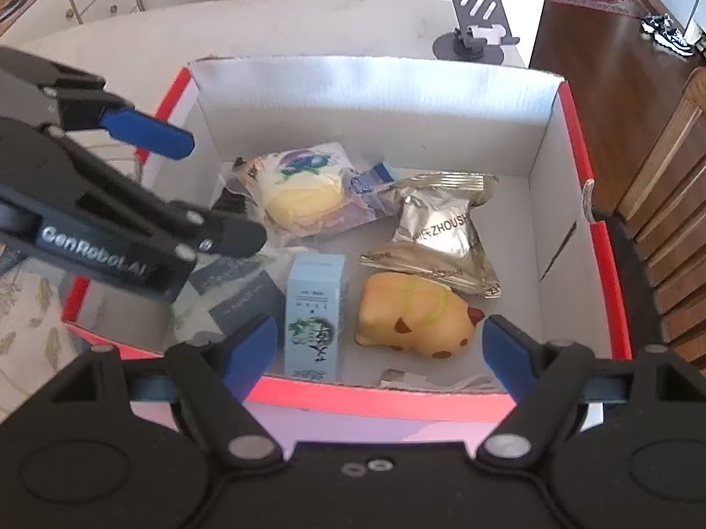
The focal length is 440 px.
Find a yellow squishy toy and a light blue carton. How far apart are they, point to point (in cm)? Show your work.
Yellow squishy toy: pixel (415, 312), depth ≈ 23.3 cm
Light blue carton: pixel (315, 312), depth ≈ 22.4 cm
Difference across the image ≈ 5.3 cm
Depth difference = 23.3 − 22.4 = 0.9 cm
Straight-line distance = √(difference across the image² + depth difference²) = √(5.3² + 0.9²) = 5.4 cm
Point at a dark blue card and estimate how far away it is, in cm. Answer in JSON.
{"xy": [243, 295], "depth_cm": 24.0}
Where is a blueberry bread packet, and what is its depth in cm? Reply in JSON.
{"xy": [304, 187], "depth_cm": 26.3}
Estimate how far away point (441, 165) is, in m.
0.333
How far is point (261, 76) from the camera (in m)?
0.277
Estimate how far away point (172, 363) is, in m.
0.077
